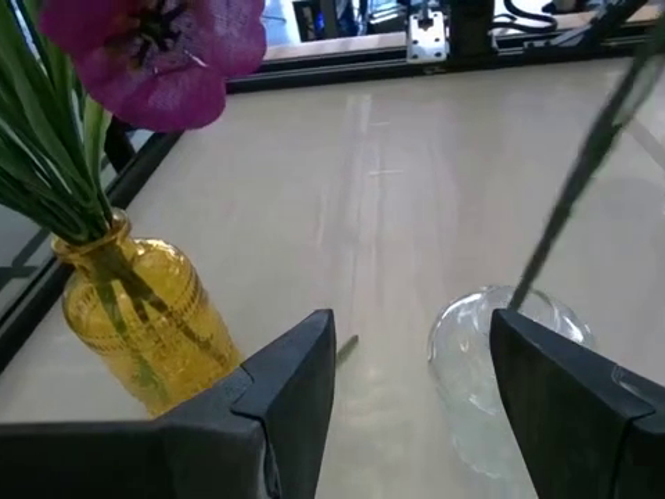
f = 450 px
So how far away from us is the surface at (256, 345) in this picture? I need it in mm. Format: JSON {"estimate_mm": 316}
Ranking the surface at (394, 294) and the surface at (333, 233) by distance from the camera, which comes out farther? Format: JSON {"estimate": "surface at (333, 233)"}
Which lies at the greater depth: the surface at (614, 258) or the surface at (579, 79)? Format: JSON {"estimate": "surface at (579, 79)"}
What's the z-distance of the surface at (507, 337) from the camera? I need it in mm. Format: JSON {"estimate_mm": 91}
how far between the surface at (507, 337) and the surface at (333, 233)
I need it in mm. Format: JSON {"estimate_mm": 305}
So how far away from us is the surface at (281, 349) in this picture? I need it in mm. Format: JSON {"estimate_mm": 84}
